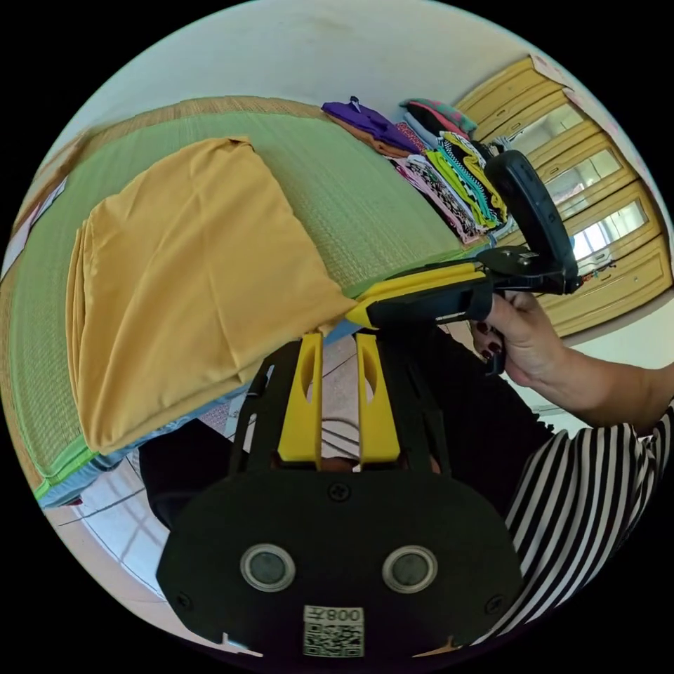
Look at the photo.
The camera sees the surface at <176, 272> at a depth of 0.193 meters.
The surface at <305, 500> appears at a camera distance of 0.044 meters.
The distance between the camera and the surface at <437, 195> comes out to 0.684 meters.
The distance from the camera to the surface at <187, 300> is 0.193 meters.
The surface at <175, 309> lies at roughly 0.187 meters from the camera.
distance from the surface at <172, 307> to the surface at <437, 195> is roughly 1.032 meters
